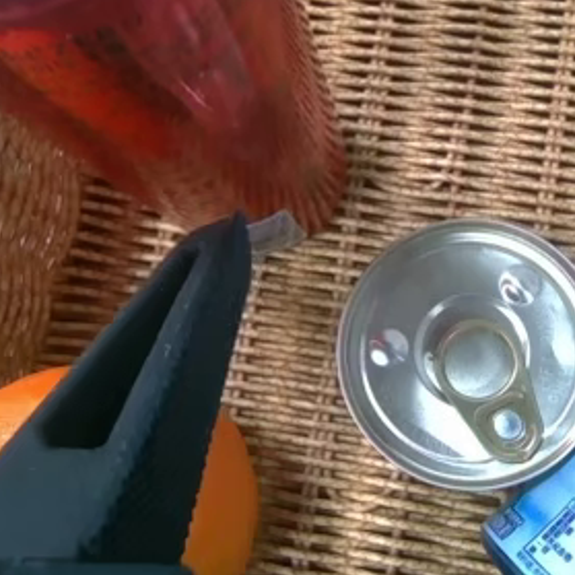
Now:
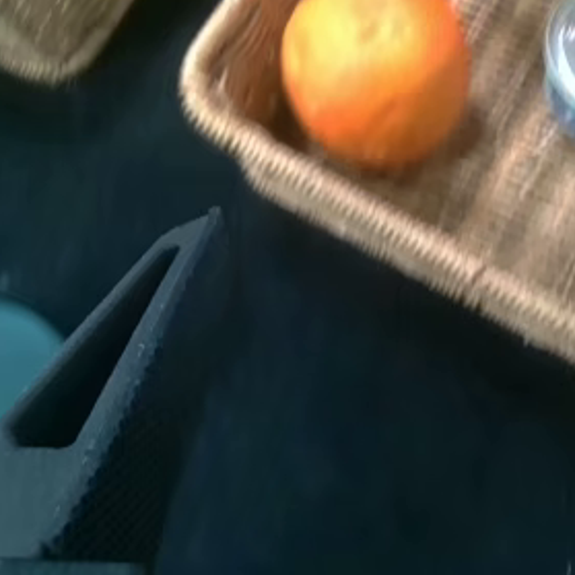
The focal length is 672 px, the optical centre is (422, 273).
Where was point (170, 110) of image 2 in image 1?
out of view
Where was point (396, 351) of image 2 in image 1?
out of view
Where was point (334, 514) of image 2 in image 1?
out of view
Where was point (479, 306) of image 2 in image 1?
out of view
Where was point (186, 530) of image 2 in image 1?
out of view
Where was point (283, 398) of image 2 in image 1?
out of view
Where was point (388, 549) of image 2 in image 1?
out of view
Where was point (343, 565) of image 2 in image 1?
out of view
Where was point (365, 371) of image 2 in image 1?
out of view
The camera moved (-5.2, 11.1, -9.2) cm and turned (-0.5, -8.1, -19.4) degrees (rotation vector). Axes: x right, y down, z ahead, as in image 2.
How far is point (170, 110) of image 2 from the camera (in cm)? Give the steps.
In image 1: out of view, so can't triangulate
Depth by eye ≈ 31.5 cm
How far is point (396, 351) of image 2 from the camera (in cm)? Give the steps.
In image 1: out of view, so can't triangulate
Depth by eye ≈ 28.1 cm
